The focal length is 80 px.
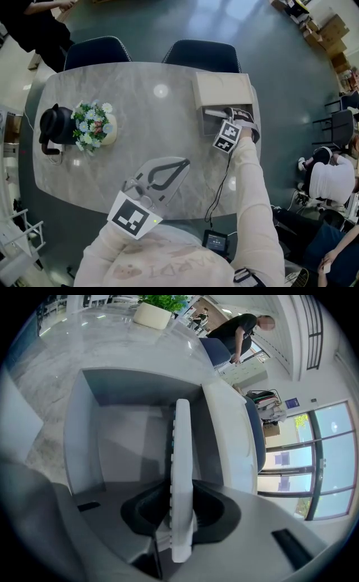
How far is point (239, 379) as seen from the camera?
8.048 ft

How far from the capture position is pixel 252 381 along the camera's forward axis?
2.28 metres

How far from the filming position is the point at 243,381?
94.07 inches
